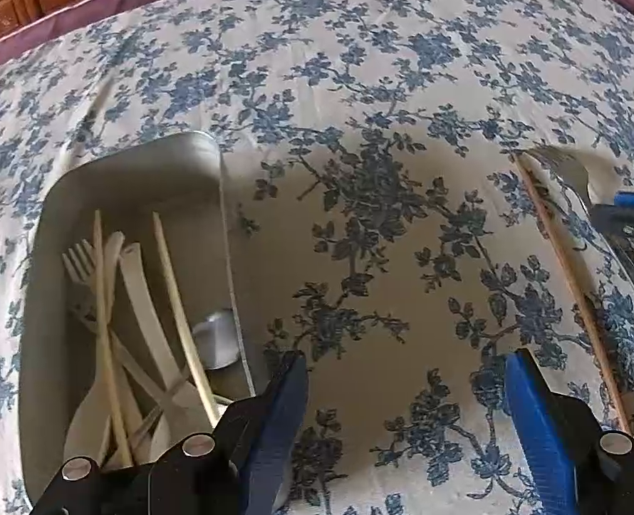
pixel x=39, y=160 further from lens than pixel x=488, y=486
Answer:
Yes
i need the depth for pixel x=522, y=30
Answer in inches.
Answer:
15.5in
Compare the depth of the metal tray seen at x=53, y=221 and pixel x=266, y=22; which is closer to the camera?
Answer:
The metal tray seen at x=53, y=221
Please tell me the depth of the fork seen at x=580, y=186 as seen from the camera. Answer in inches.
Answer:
10.4in
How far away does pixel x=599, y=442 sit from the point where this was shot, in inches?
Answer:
2.7in
